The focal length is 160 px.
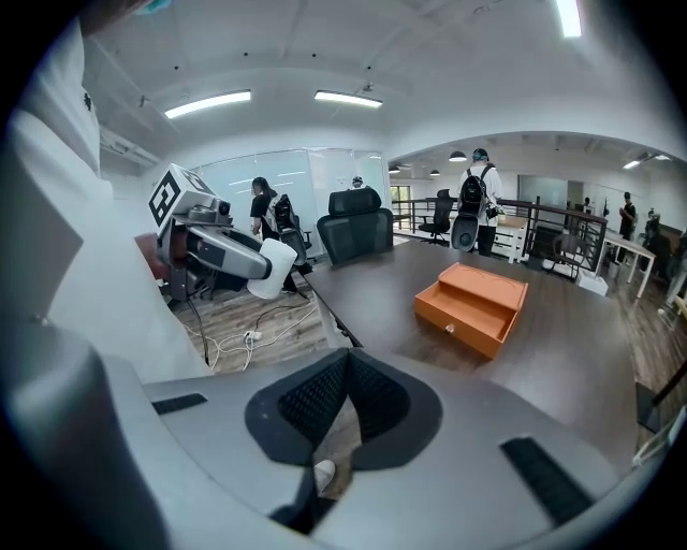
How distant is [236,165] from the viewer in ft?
7.991

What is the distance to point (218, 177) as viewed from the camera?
2.346 m

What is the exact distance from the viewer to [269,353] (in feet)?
4.215

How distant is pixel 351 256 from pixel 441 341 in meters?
0.770

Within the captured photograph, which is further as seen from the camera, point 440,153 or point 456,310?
point 440,153

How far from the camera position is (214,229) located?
0.157 meters

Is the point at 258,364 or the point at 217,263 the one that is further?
the point at 258,364

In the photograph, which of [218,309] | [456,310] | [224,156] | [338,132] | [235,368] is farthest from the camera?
[338,132]

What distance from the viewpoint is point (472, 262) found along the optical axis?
2.209 ft

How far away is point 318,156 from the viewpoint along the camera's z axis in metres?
3.091

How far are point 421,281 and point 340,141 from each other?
401.4 cm

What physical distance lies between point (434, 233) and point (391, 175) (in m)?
2.218

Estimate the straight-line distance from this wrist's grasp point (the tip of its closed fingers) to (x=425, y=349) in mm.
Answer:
321

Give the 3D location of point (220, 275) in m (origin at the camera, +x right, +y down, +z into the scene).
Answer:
(-0.172, 0.005, 0.191)

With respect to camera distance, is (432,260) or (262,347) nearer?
(432,260)

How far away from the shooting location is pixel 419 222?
12.790 ft

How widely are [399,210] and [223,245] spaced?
4.810 meters

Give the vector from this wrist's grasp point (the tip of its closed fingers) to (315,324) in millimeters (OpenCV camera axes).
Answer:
(-310, 499, 1519)

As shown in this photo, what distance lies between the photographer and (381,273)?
730 millimetres

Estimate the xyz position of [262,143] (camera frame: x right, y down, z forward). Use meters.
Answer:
(-1.638, -2.535, 2.497)

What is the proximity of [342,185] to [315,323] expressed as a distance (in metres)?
3.228

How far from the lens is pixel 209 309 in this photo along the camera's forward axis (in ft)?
6.633

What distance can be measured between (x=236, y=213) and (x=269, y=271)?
11.365 feet

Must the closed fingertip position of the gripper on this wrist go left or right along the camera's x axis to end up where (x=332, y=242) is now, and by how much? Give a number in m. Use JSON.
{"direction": "left", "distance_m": 0.076}

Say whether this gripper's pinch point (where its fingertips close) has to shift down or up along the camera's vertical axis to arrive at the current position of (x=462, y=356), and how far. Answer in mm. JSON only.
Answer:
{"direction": "down", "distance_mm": 134}

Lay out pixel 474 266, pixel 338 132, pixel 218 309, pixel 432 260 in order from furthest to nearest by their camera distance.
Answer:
pixel 338 132, pixel 218 309, pixel 432 260, pixel 474 266

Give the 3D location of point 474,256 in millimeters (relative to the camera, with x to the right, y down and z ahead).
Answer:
(693, -84, 733)
